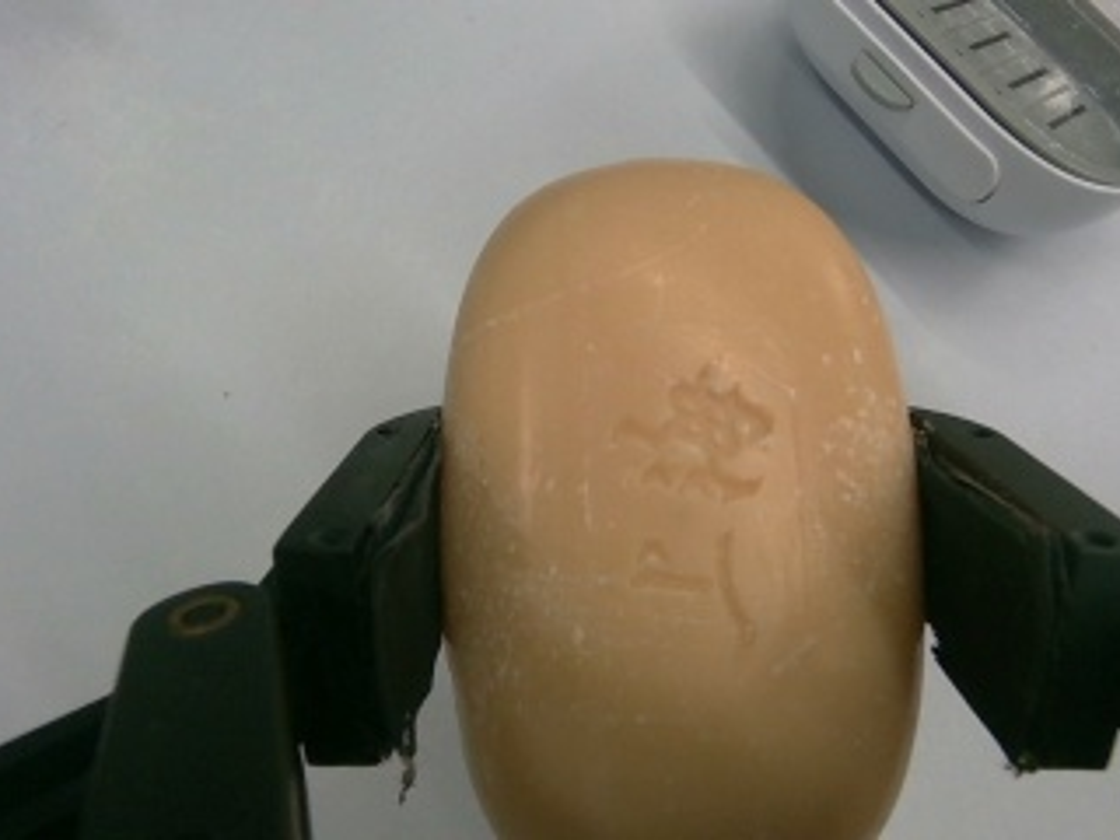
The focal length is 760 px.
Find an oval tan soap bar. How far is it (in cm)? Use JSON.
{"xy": [680, 565], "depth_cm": 6.9}
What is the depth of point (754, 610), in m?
0.07
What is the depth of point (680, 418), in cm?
7.1
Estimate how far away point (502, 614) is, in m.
0.07
